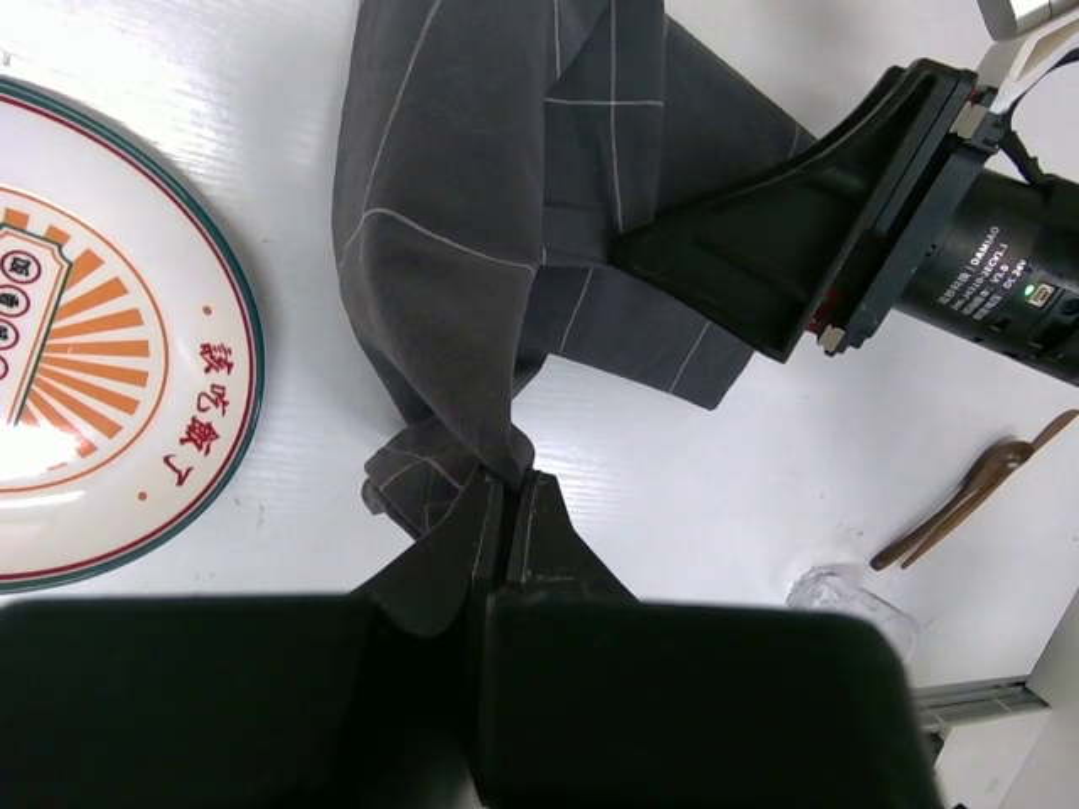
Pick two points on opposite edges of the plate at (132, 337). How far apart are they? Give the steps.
Actual size ≈ 17.1 cm
Edges: (131, 144), (131, 558)
Size in pixels = 558 − 144 = 414 px
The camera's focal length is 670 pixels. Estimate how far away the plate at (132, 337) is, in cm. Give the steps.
Distance from the camera = focal length × actual size / size in pixels = 670 × 17.1 / 414 = 27.7 cm
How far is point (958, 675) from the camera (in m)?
0.66
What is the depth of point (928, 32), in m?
0.36
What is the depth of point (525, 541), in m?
0.10
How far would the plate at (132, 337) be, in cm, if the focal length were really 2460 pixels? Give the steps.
Distance from the camera = focal length × actual size / size in pixels = 2460 × 17.1 / 414 = 101.6 cm
